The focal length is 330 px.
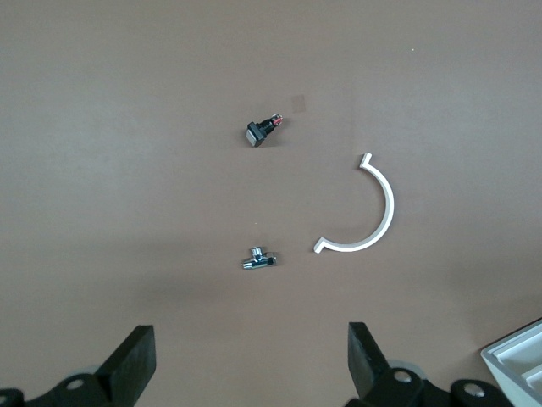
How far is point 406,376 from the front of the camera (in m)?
0.10

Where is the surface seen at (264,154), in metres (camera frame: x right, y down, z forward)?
(-0.016, -0.093, 0.585)

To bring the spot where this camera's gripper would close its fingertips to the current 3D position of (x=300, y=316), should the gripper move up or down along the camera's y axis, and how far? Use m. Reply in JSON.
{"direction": "down", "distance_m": 0.141}

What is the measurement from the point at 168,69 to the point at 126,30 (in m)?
0.10

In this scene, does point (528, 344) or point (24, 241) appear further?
point (24, 241)

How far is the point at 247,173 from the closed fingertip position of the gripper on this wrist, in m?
0.44

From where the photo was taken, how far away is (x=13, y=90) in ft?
1.94

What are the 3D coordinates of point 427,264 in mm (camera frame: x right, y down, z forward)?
(278, 104, 591)

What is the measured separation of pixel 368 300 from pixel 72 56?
693 mm

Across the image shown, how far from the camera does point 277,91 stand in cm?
57.4

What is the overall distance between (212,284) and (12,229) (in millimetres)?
393

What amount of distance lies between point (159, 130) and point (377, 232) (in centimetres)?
42.9

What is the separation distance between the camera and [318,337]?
0.61 m

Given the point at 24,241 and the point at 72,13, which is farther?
the point at 24,241

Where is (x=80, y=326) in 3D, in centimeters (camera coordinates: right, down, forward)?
(-37.1, 23.0, 62.7)

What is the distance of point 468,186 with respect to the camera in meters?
0.58

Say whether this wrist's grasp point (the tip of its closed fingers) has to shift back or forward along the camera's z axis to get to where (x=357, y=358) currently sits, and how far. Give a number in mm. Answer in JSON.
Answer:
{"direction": "back", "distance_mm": 30}

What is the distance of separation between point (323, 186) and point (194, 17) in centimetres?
37.1

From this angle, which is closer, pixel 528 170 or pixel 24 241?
pixel 528 170

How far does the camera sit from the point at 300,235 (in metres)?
0.60

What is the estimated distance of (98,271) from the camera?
0.62 meters

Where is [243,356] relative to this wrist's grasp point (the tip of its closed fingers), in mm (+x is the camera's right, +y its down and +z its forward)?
(-47, 221, 457)

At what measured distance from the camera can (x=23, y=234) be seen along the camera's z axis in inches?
24.22

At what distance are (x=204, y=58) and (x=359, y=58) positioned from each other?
0.27 meters

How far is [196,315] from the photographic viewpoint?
617 millimetres
